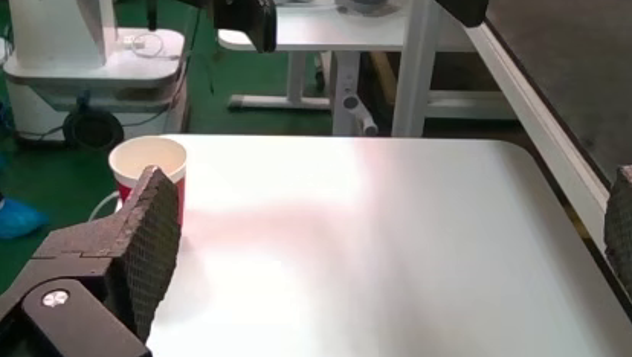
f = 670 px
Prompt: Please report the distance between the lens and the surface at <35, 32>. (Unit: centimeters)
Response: I'd estimate 202 cm.

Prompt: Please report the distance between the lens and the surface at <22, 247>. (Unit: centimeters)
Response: I'd estimate 181 cm.

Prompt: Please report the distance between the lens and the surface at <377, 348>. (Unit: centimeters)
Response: I'd estimate 62 cm.

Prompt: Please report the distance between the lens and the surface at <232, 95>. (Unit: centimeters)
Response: I'd estimate 248 cm.

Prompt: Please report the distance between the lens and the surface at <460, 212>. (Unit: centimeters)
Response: I'd estimate 78 cm.

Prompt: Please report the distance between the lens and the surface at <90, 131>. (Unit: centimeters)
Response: I'd estimate 214 cm.

